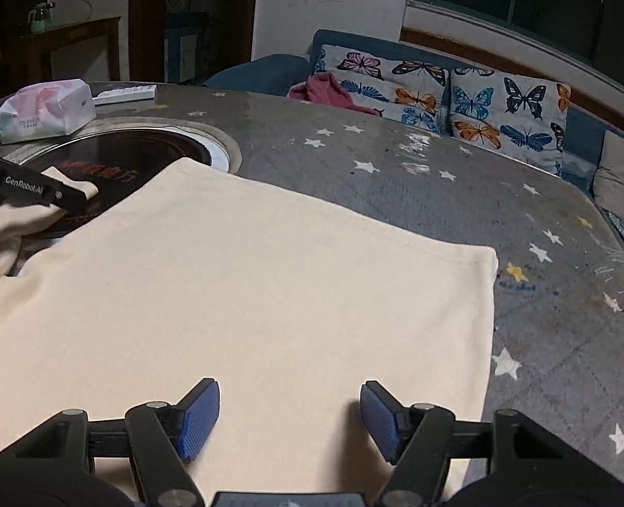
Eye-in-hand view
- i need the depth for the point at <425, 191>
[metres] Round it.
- approx. 0.37 metres
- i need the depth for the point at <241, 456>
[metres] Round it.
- approx. 0.14 metres
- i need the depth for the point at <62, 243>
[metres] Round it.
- approx. 0.22 metres
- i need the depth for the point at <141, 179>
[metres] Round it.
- approx. 0.33 metres
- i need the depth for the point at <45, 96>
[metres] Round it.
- approx. 0.37 metres
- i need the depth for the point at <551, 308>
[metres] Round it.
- approx. 0.25 metres
